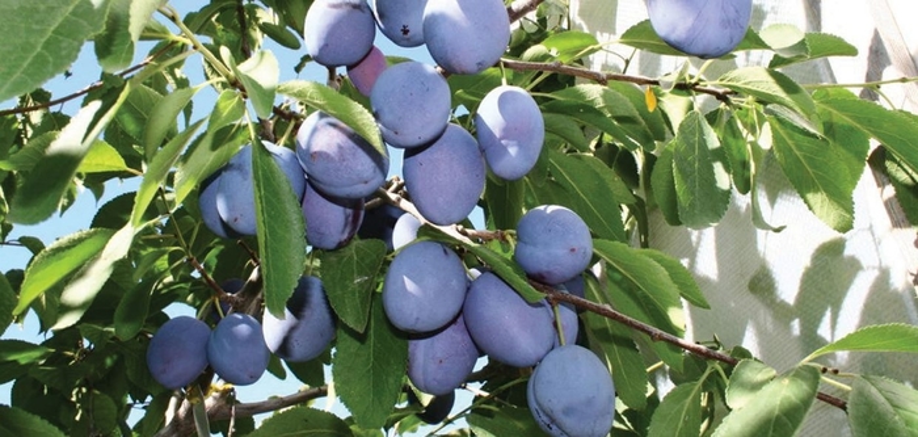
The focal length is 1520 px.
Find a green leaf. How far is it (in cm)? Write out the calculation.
Location: (277, 230)
Endpoints: (266, 148), (282, 316)
Span in the image = √((282 - 266)² + (316 - 148)²) = 169 px
True span ≈ 7.3 cm
Distance from the camera = focal length × true span / span in the image = 1520 × 7.3 / 169 = 65.7 cm
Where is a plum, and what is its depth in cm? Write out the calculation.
Location: (446, 176)
Endpoints: (434, 222), (458, 125)
Span in the image = √((458 - 434)² + (222 - 125)²) = 100 px
True span ≈ 4.6 cm
Distance from the camera = focal length × true span / span in the image = 1520 × 4.6 / 100 = 69.9 cm
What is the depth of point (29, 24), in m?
0.532
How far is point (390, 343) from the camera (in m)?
0.752
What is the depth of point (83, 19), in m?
0.544
